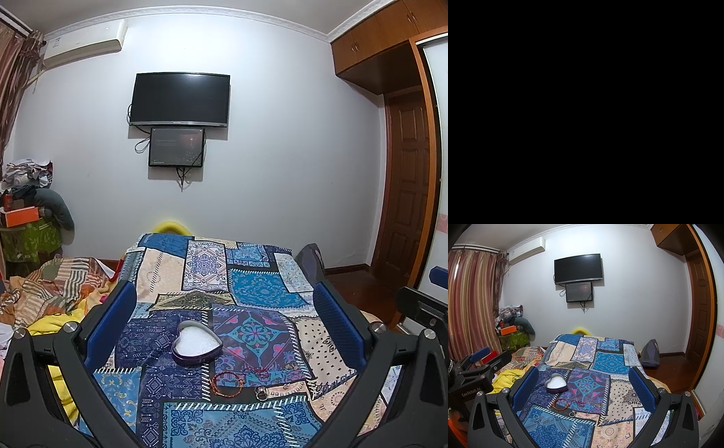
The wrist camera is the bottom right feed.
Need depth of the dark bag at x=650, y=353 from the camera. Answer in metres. 1.359 metres or so.
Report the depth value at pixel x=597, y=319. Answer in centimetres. Somewhere near 161.2 centimetres.
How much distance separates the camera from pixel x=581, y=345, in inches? I'd say 36.7 inches.
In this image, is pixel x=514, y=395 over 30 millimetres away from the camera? Yes.
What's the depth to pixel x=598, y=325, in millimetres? Pixel x=598, y=325 sits about 1642 millimetres away.
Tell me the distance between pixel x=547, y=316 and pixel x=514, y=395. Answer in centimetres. About 182.1 centimetres apart.
